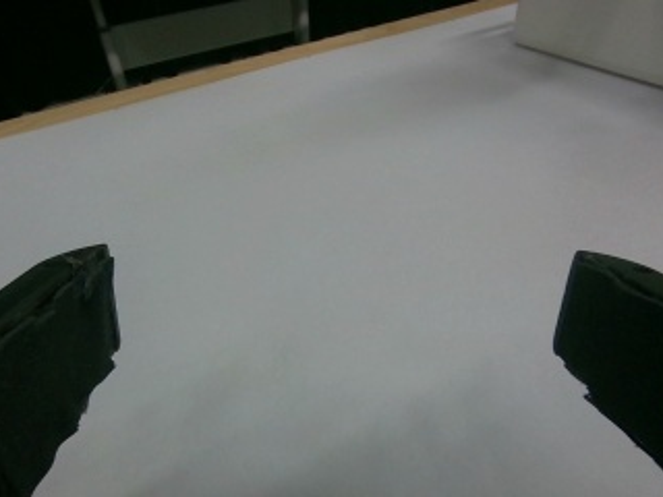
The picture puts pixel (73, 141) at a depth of 33.6cm.
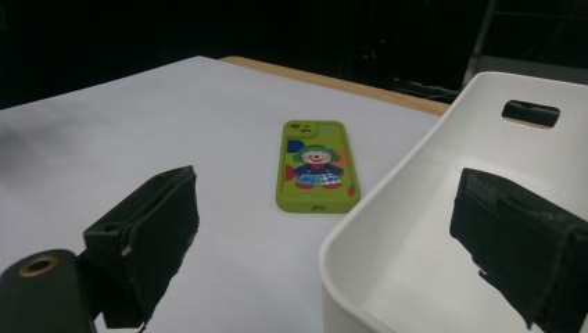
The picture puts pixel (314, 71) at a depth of 163.2cm.
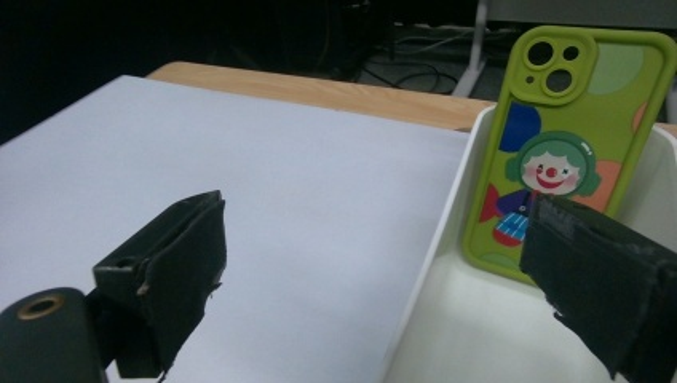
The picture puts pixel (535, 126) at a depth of 20.1cm.
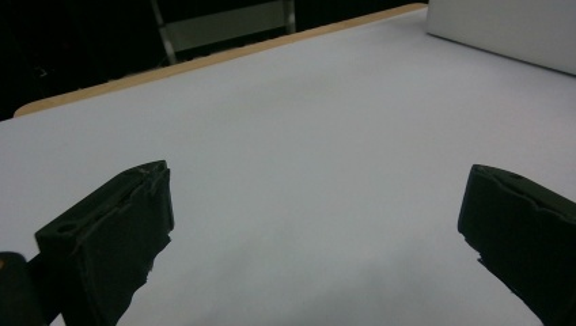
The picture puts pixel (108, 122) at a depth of 31.6cm.
